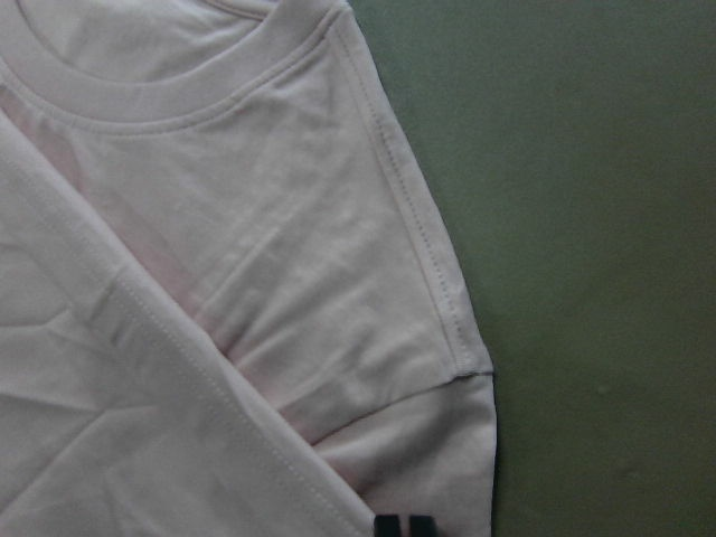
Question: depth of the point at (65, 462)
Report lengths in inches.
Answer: 7.0 in

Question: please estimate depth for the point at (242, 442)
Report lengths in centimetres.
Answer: 16.8 cm

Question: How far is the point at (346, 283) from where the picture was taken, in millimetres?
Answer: 172 mm

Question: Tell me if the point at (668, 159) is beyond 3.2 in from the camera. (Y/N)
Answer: Y

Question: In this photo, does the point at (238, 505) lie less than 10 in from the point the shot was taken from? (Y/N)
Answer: Y

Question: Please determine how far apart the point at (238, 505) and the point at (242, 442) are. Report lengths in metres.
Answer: 0.020 m

